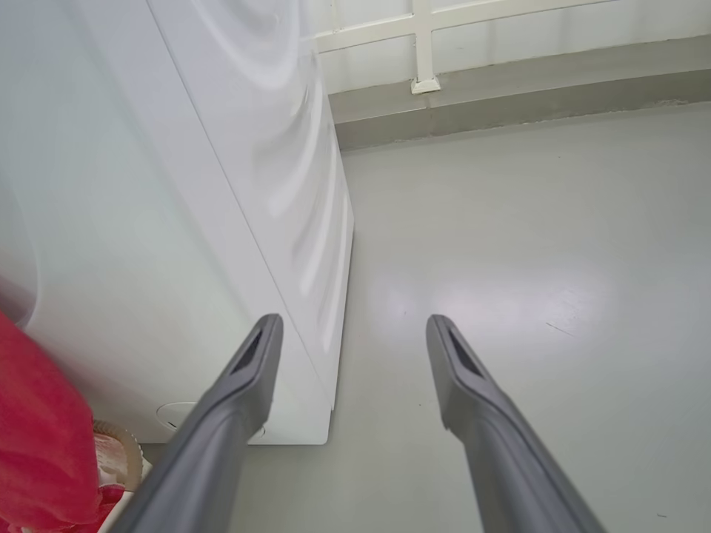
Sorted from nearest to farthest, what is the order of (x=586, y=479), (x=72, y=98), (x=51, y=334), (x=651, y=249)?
(x=72, y=98)
(x=51, y=334)
(x=586, y=479)
(x=651, y=249)

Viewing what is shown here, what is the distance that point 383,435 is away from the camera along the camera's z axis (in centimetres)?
41.4

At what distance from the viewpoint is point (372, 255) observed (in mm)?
673

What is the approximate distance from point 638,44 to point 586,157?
55.2 centimetres

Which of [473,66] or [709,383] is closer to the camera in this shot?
[709,383]

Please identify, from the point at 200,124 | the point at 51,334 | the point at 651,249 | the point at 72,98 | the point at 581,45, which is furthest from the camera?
the point at 581,45

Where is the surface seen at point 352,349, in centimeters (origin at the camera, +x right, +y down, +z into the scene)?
(-0.5, 12.0, 51.7)

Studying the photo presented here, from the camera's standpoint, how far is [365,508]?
35.8 cm

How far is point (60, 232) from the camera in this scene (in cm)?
19.3

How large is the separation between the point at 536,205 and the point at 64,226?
2.356ft

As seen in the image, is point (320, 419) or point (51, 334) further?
point (320, 419)

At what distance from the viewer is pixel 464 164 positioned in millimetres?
866

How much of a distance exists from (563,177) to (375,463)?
667mm

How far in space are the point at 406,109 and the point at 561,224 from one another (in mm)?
521

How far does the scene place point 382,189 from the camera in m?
0.849

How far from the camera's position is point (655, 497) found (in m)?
0.326

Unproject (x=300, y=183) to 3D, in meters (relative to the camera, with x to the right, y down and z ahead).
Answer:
(-0.059, -0.087, 0.385)

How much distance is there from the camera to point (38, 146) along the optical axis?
16.2cm

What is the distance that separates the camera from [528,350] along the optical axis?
0.471 m

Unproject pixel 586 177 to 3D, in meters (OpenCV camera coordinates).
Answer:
(0.454, -0.176, 0.743)

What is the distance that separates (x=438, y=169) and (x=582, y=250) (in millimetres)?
380

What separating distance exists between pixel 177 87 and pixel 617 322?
54.9 centimetres

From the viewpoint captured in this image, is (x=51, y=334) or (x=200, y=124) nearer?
(x=200, y=124)
